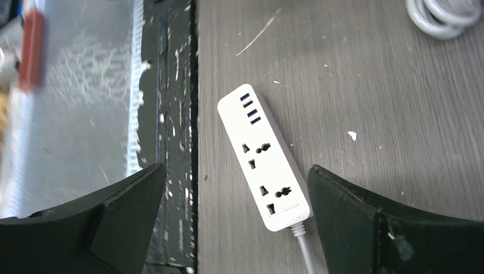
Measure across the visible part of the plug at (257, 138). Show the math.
Physical size ≈ 15.8 cm
Endpoints: (237, 88), (293, 224)
Size in the image = √((293 − 237)² + (224 − 88)²) = 147 px
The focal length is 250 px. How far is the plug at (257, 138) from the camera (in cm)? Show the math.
Distance = focal length × physical size ÷ size in the image = 250 × 15.8 ÷ 147 = 26.9 cm
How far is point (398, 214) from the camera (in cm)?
7.4
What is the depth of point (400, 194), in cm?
22.2
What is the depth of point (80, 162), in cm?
44.9
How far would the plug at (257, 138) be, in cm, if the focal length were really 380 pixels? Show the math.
Distance = focal length × physical size ÷ size in the image = 380 × 15.8 ÷ 147 = 40.8 cm
